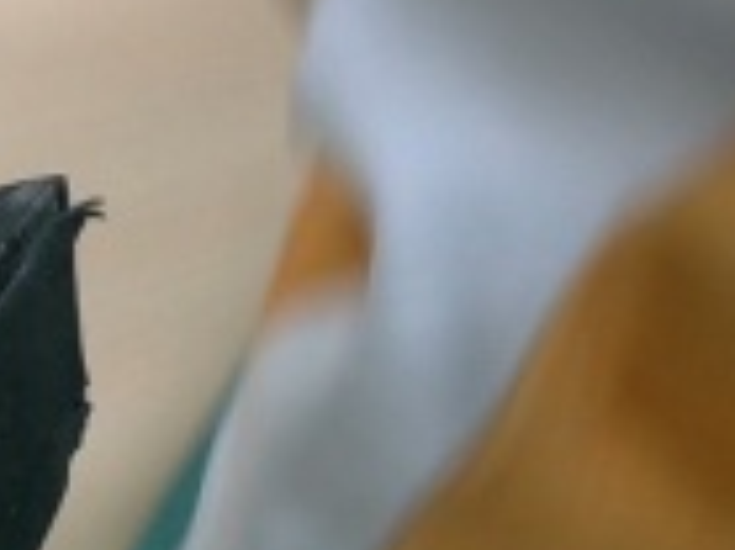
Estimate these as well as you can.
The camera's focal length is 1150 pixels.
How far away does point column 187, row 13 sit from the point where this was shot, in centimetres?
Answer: 47.8 cm
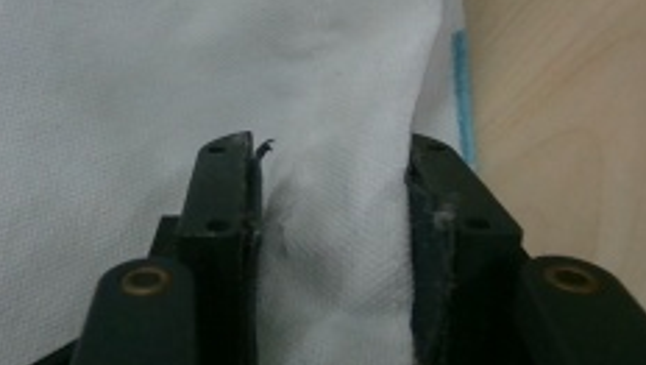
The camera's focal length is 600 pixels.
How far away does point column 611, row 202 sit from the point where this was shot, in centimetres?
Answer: 12.0 cm
